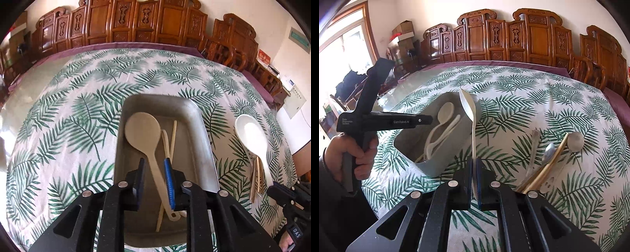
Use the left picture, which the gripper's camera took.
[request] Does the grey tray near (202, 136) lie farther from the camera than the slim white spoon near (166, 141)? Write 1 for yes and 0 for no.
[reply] 0
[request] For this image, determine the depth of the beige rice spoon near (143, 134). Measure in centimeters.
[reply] 18.0 centimeters
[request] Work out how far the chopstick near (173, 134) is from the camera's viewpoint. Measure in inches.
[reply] 8.2 inches
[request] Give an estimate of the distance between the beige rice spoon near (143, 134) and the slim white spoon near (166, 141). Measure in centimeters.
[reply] 4.1 centimeters
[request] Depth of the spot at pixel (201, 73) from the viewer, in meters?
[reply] 0.381 meters
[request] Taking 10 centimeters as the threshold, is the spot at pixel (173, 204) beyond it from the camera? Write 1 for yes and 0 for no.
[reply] 0
